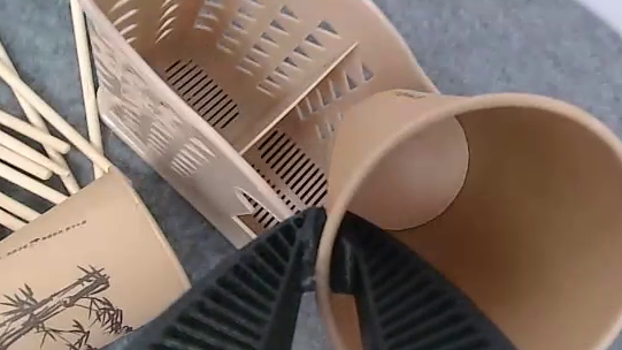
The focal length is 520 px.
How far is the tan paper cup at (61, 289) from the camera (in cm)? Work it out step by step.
Physical size ≈ 5.9 cm
Opposite edges: (22, 229), (98, 347)
Apparent size = √((98 − 22)² + (347 − 229)²) = 140 px
Distance from the camera = focal length × physical size ÷ apparent size = 520 × 5.9 ÷ 140 = 21.9 cm
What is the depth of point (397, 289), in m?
0.100
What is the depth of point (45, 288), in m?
0.207
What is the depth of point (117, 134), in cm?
28.6
